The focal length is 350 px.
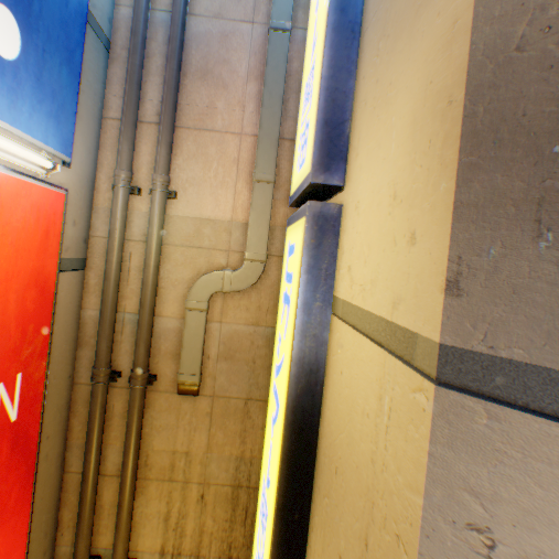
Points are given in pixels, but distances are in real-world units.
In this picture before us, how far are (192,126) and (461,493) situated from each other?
4803 millimetres

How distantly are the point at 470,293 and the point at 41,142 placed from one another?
12.5 ft

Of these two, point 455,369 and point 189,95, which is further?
point 189,95

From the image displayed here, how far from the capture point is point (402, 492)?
66.5 inches

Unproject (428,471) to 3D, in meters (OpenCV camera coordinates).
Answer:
(0.59, 0.76, 1.52)

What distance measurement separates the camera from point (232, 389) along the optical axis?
5.04 m

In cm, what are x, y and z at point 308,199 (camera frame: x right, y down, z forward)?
(31, -92, 395)

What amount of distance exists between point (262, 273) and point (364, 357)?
284cm

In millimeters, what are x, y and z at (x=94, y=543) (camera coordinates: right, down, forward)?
(-2573, 3610, 5008)

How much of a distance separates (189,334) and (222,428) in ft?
4.63

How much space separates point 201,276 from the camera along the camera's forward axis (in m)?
4.79

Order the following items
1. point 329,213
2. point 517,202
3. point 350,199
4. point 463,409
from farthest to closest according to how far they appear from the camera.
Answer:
point 329,213 > point 350,199 > point 463,409 > point 517,202

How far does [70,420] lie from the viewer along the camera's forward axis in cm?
485

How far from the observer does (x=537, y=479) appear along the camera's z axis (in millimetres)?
1298

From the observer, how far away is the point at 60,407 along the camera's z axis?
4508 mm

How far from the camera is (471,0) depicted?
55.8 inches

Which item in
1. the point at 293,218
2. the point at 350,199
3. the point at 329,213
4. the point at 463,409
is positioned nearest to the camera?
the point at 463,409

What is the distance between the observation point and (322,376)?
324 cm

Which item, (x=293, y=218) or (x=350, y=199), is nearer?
(x=350, y=199)

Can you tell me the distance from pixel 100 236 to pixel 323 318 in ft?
11.0

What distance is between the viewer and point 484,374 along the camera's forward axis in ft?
4.56

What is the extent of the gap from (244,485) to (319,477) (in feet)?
8.24

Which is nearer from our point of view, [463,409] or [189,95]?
[463,409]
